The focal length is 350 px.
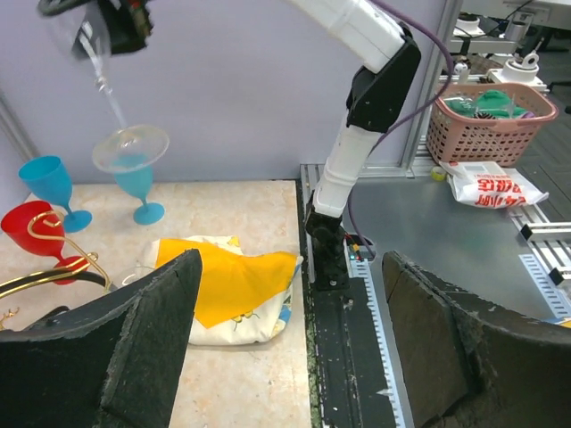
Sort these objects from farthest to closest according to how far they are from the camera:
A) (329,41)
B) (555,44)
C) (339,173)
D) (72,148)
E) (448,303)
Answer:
(555,44) → (72,148) → (329,41) → (339,173) → (448,303)

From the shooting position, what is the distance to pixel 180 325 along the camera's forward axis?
12.2 cm

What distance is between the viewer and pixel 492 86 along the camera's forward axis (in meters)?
0.96

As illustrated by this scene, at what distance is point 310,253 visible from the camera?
768 millimetres

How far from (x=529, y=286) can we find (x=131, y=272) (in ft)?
2.72

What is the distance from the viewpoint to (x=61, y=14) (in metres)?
0.32

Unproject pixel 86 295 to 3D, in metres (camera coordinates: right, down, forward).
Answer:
(-0.413, 0.164, 0.700)

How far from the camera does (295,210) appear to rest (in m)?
0.87

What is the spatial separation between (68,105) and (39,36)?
15.8 centimetres

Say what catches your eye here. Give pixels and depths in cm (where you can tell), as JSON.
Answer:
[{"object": "pink basket", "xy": [491, 111], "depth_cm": 88.5}, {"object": "wine glass", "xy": [110, 97]}]

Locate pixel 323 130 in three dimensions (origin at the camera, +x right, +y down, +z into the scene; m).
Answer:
(0.088, -0.220, 0.915)

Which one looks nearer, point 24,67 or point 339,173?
point 339,173

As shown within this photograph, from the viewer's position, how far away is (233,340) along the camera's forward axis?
2.003 ft

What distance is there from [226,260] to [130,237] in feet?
0.85

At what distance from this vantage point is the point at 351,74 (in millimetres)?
809

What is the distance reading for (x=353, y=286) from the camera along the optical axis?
712 mm

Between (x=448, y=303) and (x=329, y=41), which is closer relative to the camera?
(x=448, y=303)

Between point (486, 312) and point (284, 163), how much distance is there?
923 mm
